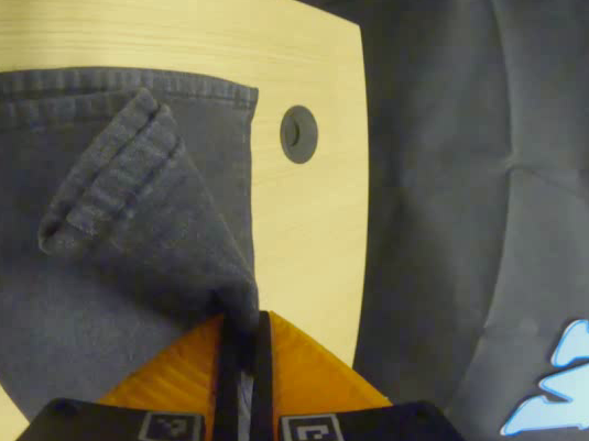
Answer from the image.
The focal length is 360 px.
I'm wondering how far point <227, 68> is from point <508, 53>. I need it in m. Digits only. 0.501
Which object has the greater depth, point <227, 68> or point <330, 136>? point <330, 136>
Which is the far one, point <274, 354> or point <508, 53>? point <508, 53>
